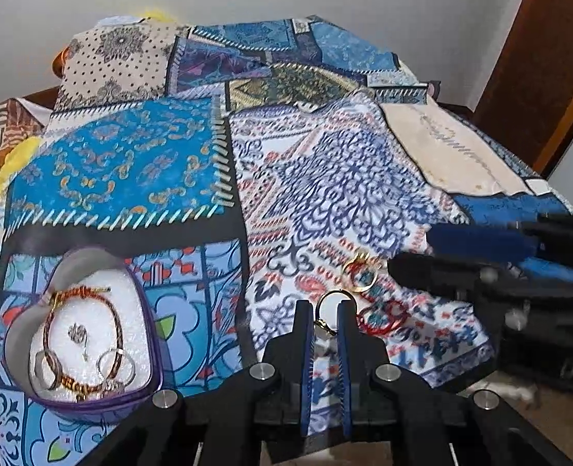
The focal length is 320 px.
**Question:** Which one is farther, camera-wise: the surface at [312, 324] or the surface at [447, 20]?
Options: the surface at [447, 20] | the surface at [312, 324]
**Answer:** the surface at [447, 20]

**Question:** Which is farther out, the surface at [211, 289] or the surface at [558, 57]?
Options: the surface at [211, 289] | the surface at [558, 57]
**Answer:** the surface at [558, 57]

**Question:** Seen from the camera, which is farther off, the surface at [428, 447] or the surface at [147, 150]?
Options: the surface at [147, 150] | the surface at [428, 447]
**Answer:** the surface at [147, 150]

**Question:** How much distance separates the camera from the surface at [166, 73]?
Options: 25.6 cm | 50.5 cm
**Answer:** 50.5 cm

